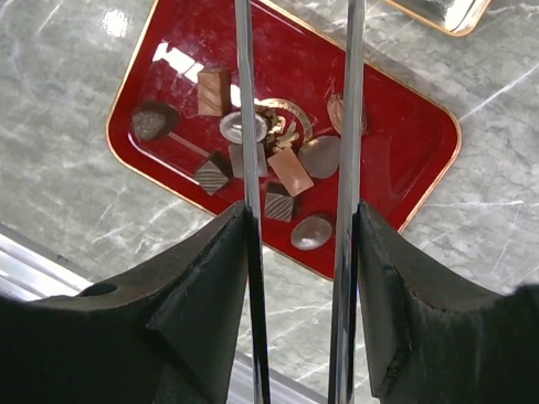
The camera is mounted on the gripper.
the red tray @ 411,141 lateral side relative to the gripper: Right.
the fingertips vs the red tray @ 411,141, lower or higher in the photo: Lower.
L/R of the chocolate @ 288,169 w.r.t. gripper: Left.
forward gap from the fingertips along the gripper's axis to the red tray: 14cm.
